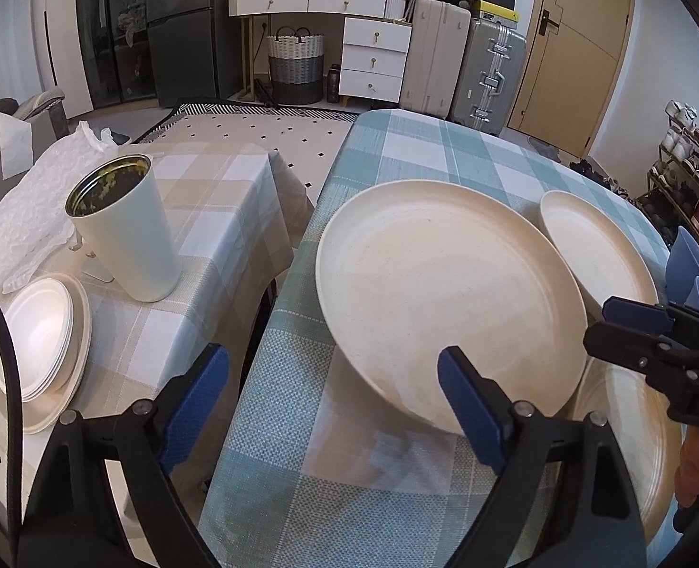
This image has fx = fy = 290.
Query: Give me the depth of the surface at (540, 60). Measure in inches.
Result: About 61.2 in.
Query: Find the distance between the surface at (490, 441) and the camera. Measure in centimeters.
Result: About 6.6 cm.
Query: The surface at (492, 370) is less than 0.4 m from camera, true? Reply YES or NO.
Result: YES.
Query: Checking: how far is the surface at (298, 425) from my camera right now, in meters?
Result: About 0.153 m.
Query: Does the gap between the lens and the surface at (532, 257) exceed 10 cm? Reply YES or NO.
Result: YES.
